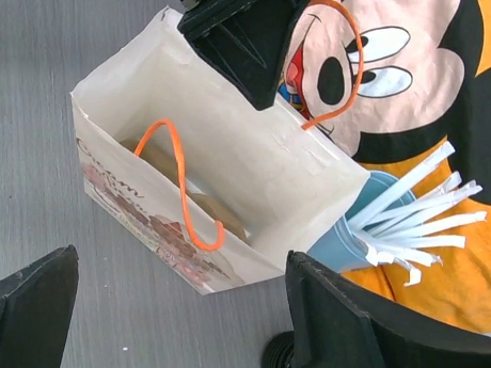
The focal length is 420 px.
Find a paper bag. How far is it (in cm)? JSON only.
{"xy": [280, 175], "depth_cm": 41.6}
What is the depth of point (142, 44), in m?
0.343
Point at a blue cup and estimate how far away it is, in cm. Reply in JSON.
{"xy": [337, 250], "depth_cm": 47.9}
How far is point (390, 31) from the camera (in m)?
0.511
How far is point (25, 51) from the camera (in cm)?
58.8
